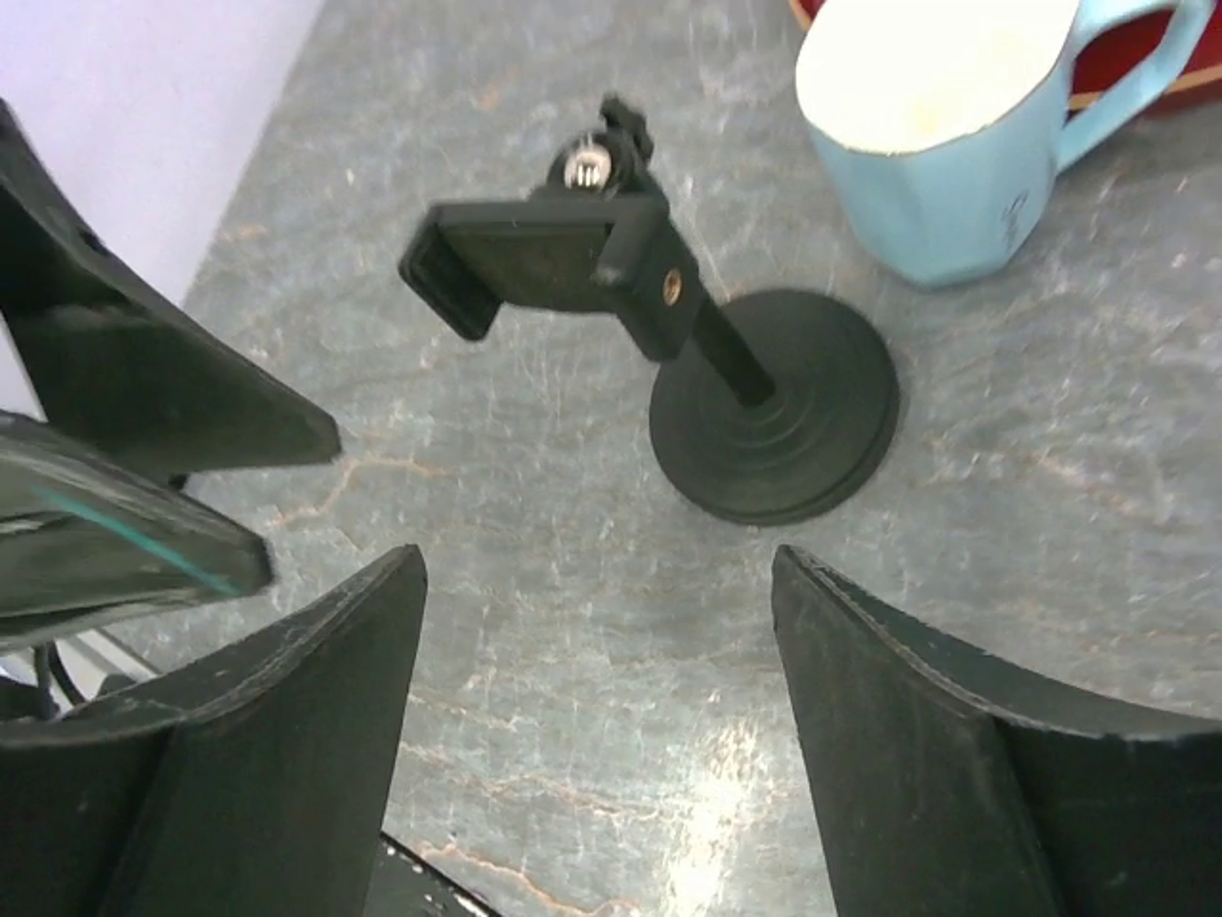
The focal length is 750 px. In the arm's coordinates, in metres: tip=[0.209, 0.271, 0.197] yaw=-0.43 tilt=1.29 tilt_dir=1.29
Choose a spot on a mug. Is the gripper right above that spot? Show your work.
Mug: pixel (917, 77)
Going straight down, the gripper lands at: (819, 660)
Gap right in the image ≈ 0.077 m
Gap up in the image ≈ 0.162 m
Image right, in the arm's axes = (cos(yaw), sin(yaw)) = (cos(-0.43), sin(-0.43)) = (0.909, -0.417)
Image up, in the arm's axes = (-sin(yaw), cos(yaw)) = (0.417, 0.909)
Move = gap right × image right + gap up × image up = 0.077 × (0.909, -0.417) + 0.162 × (0.417, 0.909) = (0.138, 0.115) m
New position = tip + move = (0.209, 0.271) + (0.138, 0.115) = (0.347, 0.386) m
Length of the move = √(0.138² + 0.115²) = 0.180 m
Lined up (within 0.02 m)? 0.180 ≥ 0.02, so no
